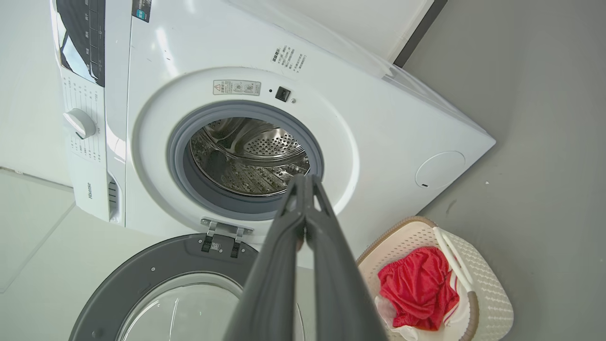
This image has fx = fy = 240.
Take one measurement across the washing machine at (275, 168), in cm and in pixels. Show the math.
Actual size ≈ 90.6 cm
Endpoints: (69, 170), (468, 167)
Size in pixels = √((468 - 69)² + (170 - 167)²) = 399 px
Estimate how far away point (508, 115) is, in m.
0.522
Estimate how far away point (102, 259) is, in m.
1.101
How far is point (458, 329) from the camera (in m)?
0.460
